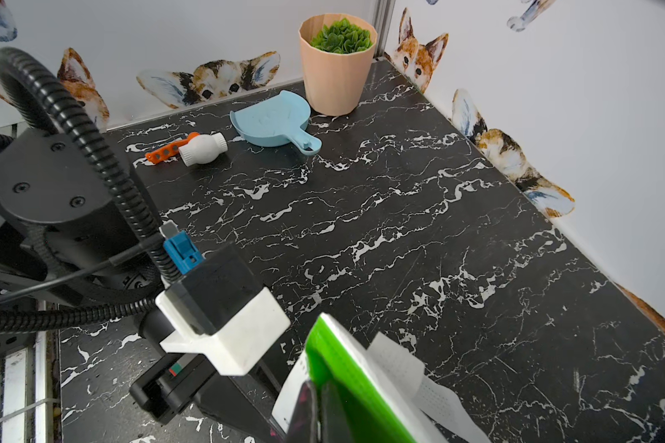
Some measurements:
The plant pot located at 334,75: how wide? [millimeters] 120 mm.
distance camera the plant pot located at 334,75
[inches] 18.7 in.
